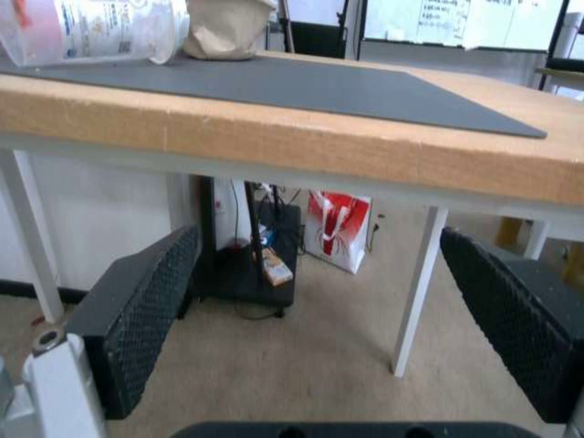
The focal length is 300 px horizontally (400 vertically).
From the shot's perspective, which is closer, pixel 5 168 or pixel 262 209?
pixel 5 168

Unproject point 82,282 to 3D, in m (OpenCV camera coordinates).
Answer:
(-0.759, 0.167, 1.046)

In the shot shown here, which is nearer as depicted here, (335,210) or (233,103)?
(233,103)

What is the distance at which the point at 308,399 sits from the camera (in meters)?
0.88

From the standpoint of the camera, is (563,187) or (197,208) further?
(197,208)

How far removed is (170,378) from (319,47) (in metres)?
2.29

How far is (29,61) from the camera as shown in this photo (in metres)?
0.22

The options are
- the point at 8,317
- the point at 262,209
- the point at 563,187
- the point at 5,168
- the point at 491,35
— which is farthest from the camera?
the point at 491,35

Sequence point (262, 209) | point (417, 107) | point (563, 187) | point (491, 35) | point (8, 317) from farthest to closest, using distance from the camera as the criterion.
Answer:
point (491, 35) → point (262, 209) → point (8, 317) → point (417, 107) → point (563, 187)

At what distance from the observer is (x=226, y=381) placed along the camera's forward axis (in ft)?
2.95

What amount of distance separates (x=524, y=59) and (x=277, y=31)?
7.053 feet

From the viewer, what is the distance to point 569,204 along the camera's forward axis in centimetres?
16.9

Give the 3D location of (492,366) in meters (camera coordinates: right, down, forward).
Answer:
(0.695, 0.382, 1.014)

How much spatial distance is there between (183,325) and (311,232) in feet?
2.11

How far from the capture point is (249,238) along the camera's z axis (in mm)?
1214

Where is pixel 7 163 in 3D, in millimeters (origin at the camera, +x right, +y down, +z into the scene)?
(-818, -123, 831)

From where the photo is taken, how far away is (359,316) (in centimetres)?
116.7

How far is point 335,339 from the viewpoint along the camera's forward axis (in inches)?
41.89

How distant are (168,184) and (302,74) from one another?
702mm

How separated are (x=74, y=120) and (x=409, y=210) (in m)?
2.03

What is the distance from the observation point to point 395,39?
227.0 cm

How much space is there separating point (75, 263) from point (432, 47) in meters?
2.54

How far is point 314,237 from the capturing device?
55.36 inches
